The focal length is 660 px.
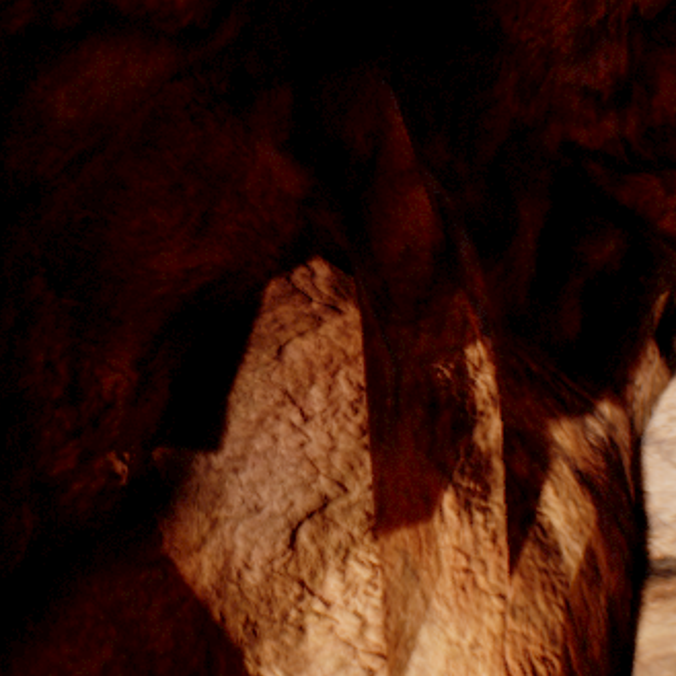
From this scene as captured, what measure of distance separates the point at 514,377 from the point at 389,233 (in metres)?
1.84

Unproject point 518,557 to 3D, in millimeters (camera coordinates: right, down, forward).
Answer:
(1048, 1324, 4491)

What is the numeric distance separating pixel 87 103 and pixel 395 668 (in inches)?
132

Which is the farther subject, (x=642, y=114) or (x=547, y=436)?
(x=642, y=114)

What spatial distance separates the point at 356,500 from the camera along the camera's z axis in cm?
374

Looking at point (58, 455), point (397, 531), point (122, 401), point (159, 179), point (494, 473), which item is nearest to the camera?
point (58, 455)

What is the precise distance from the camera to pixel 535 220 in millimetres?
6578

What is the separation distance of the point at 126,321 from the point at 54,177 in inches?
32.0

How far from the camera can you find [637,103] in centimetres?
932

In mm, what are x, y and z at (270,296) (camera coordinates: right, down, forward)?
(-378, -225, 3476)

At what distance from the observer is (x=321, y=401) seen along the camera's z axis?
3.60 m

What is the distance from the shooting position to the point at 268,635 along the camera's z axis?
353 cm

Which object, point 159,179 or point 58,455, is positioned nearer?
point 58,455

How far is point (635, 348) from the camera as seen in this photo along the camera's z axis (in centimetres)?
673

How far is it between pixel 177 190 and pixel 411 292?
1.86 m

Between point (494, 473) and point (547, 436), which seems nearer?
point (494, 473)

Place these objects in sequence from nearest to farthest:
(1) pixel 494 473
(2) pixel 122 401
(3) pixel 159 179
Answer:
(2) pixel 122 401 → (3) pixel 159 179 → (1) pixel 494 473

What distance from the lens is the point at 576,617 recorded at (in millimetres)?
4569

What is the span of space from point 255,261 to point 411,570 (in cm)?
195

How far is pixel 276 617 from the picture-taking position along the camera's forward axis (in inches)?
140

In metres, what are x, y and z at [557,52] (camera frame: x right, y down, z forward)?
(2.51, -3.39, 8.06)

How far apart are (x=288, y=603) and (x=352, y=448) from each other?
0.86 metres

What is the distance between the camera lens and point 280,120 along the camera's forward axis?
4240 mm
